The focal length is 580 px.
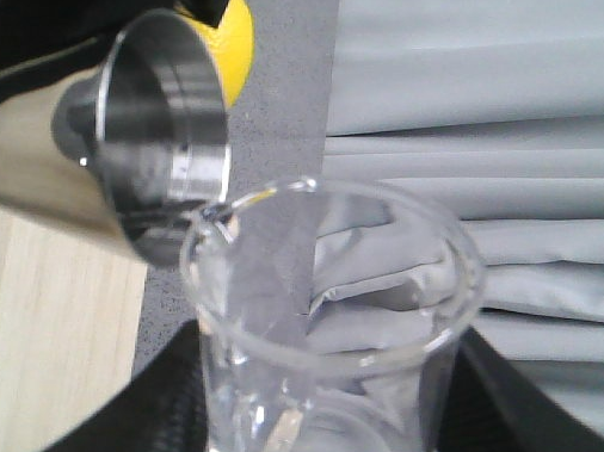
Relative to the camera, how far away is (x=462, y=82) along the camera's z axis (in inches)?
24.30

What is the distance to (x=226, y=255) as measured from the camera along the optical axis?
0.11 meters

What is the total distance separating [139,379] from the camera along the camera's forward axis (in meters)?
0.09

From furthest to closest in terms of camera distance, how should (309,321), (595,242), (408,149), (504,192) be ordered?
(408,149)
(504,192)
(595,242)
(309,321)

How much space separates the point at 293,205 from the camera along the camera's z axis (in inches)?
4.50

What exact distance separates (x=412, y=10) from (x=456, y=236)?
632 millimetres

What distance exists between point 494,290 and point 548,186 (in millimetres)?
113

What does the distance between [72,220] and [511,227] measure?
0.53 m

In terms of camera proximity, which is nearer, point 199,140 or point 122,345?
point 199,140

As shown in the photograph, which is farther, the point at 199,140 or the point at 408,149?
the point at 408,149

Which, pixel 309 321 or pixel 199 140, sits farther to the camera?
pixel 309 321

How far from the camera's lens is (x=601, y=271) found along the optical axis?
0.54m

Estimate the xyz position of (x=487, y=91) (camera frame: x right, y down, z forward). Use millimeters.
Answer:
(196, -142, 605)

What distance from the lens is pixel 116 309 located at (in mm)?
313

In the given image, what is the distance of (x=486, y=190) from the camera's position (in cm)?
57.3

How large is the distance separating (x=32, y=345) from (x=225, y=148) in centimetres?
18.2

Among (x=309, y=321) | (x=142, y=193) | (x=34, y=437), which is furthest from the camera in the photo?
(x=34, y=437)

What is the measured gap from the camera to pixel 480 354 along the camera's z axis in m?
0.10

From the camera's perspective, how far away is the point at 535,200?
561mm

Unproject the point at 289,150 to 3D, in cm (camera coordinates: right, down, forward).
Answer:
(-1.2, -7.3, 56.7)

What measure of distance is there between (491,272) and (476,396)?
0.49 m

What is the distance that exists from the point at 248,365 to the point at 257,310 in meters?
0.05

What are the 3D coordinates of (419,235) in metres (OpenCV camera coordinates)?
(0.023, 0.002, 0.113)
